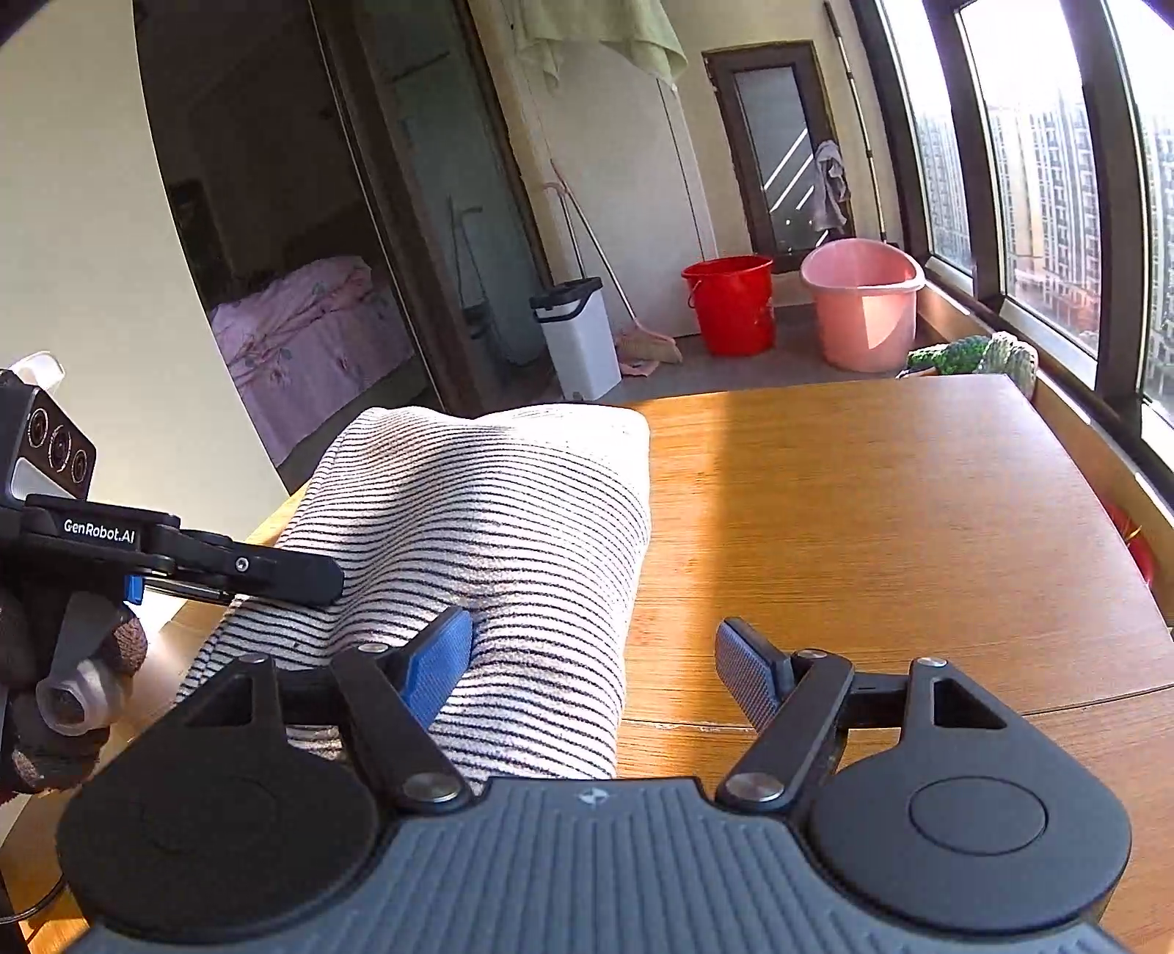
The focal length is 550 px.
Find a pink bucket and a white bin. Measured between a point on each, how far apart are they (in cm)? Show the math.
Pink bucket: pixel (858, 303), depth ~ 143.9 cm
White bin: pixel (572, 316), depth ~ 173.1 cm
Difference across the image ~ 86.4 cm
Depth difference = 173.1 - 143.9 = 29.2 cm
Distance = sqrt(difference across the image**2 + depth difference**2) = sqrt(86.4**2 + 29.2**2) = 91.2 cm
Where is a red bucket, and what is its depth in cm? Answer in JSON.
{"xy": [727, 289], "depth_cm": 177.7}
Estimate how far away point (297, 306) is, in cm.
158.3
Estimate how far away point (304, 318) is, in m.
1.628
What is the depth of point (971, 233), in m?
1.157
